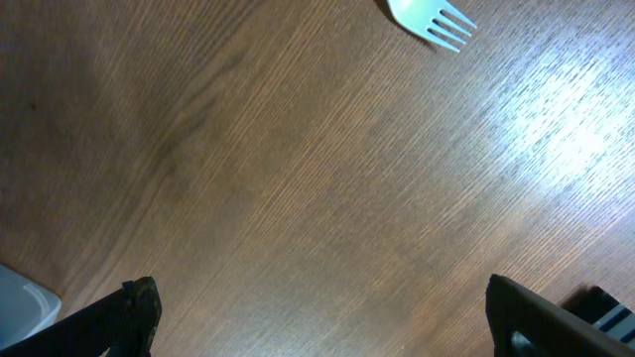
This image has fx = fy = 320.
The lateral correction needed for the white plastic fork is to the right.
